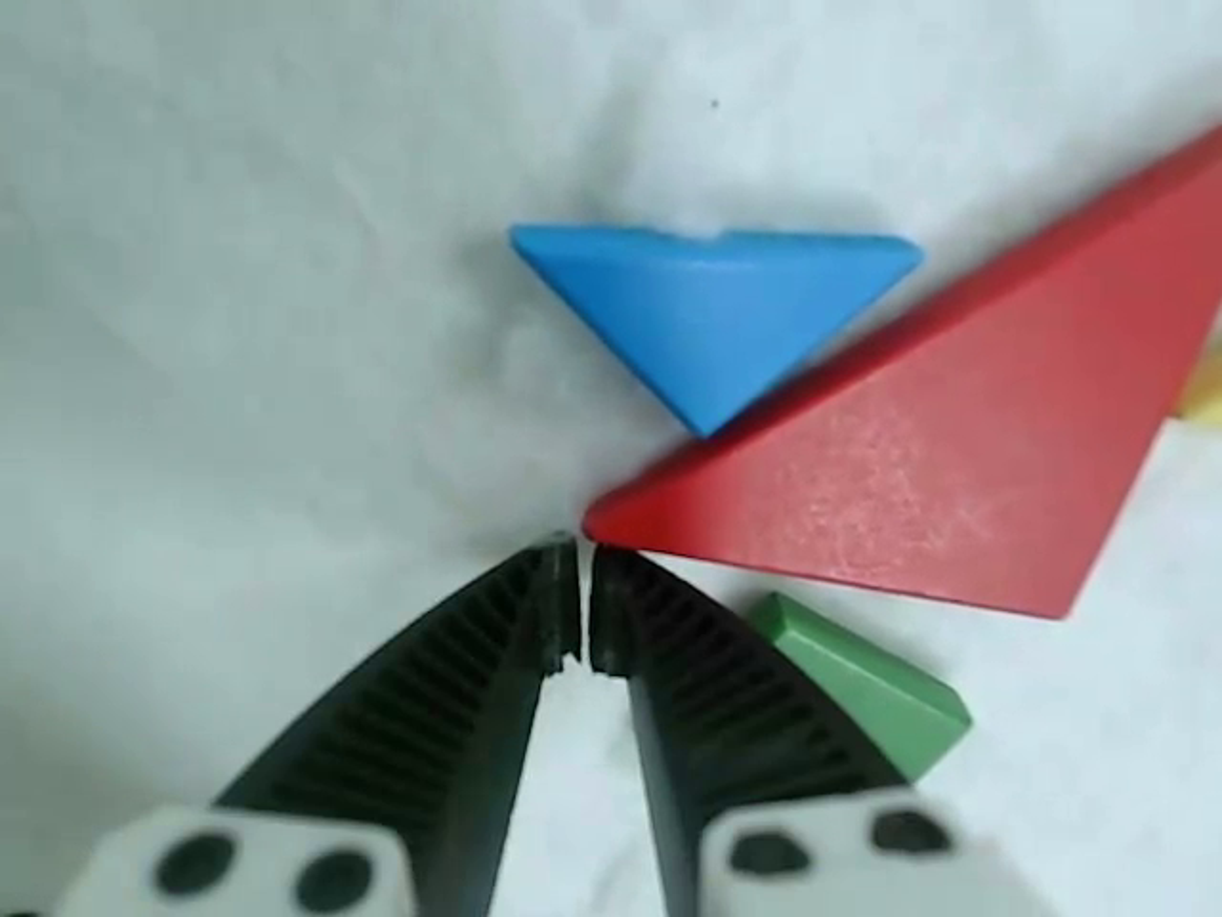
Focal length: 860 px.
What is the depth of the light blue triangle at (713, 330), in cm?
10.5
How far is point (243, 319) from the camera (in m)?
0.110
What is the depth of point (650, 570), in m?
0.118
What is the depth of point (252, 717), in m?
0.134
